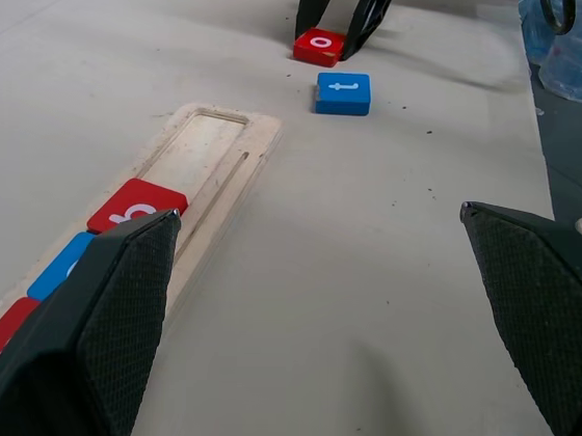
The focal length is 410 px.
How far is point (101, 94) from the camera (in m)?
0.254
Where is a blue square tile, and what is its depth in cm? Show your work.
Position in the image: (344, 92)
Endpoints: (317, 92), (370, 94)
Size in the image = sqrt((370 - 317)**2 + (94 - 92)**2) = 53 px
True size ~ 3.1 cm
Distance = focal length * true size / size in the image = 410 * 3.1 / 53 = 24.0 cm
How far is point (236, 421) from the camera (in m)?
0.122
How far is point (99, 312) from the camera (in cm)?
6.1
